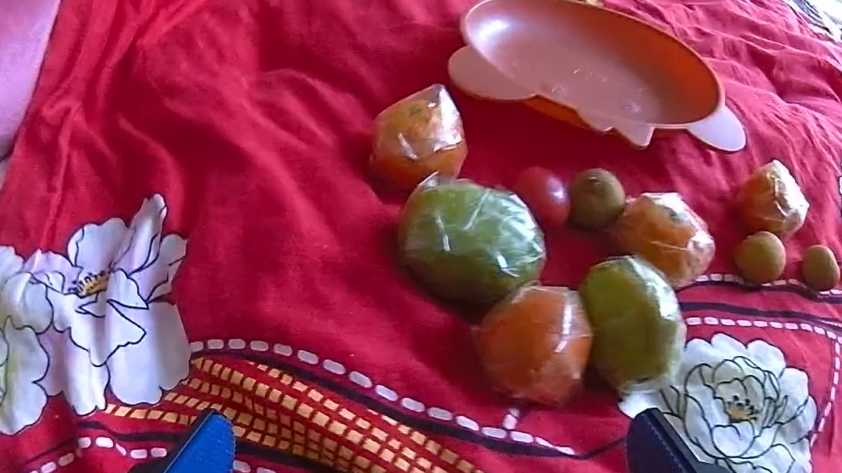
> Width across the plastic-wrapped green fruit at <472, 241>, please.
About 5.3 centimeters.
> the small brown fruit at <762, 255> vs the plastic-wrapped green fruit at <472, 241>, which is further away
The small brown fruit is the more distant one.
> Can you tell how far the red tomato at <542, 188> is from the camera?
Estimated at 19.2 centimeters.
